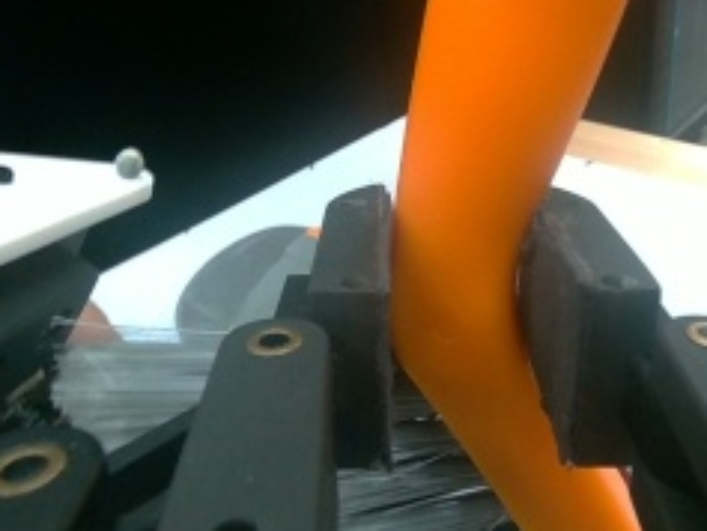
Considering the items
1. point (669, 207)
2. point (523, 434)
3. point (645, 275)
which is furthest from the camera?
point (669, 207)

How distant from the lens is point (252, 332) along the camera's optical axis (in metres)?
0.08

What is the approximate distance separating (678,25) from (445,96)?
64.75 inches

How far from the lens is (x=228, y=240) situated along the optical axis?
1.613 ft

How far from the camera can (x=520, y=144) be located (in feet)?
0.28

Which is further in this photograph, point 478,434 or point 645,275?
point 478,434

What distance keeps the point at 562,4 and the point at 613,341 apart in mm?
41

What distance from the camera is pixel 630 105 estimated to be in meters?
1.53

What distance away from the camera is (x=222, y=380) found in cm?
6.9

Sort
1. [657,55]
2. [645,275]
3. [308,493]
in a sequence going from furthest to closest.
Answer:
[657,55]
[645,275]
[308,493]

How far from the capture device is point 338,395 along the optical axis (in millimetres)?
81

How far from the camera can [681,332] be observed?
7.2 centimetres

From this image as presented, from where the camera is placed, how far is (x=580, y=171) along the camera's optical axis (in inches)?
19.16

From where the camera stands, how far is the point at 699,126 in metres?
1.77

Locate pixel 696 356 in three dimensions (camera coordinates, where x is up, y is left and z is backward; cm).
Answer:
(-1.0, -3.8, -6.8)

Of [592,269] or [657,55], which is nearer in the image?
[592,269]

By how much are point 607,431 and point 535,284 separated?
2.2 centimetres

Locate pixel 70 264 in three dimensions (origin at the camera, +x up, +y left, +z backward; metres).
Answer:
(0.000, 0.060, -0.143)

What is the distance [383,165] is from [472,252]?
0.47 m

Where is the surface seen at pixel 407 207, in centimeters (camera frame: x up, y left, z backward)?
(0.8, -0.8, -9.3)

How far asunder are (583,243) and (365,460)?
41mm

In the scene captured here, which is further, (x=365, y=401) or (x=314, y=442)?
(x=365, y=401)

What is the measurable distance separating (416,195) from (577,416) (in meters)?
0.04
